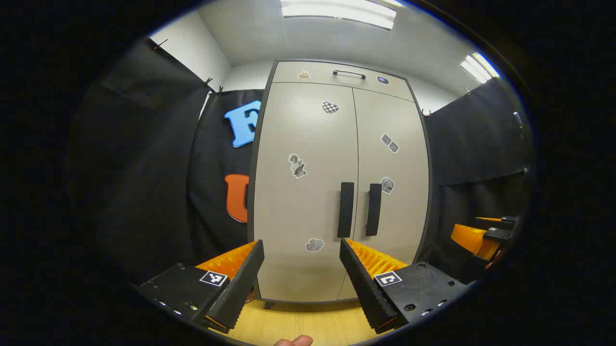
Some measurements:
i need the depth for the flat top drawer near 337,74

39.9 centimeters

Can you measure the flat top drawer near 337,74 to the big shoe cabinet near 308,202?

46.1 centimeters

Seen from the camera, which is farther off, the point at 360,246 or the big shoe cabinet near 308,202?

the big shoe cabinet near 308,202

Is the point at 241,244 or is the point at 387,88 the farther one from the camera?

the point at 241,244

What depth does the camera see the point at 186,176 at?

66.5 centimeters

